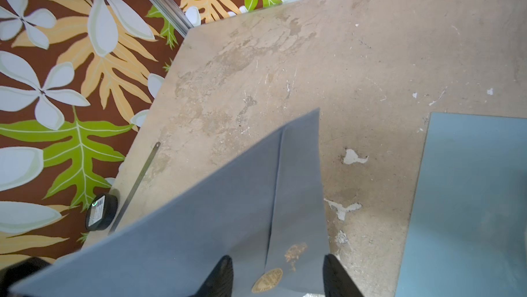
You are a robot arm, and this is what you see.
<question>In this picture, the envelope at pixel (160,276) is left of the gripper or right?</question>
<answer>left</answer>
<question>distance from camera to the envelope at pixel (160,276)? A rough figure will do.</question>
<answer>approx. 84mm</answer>
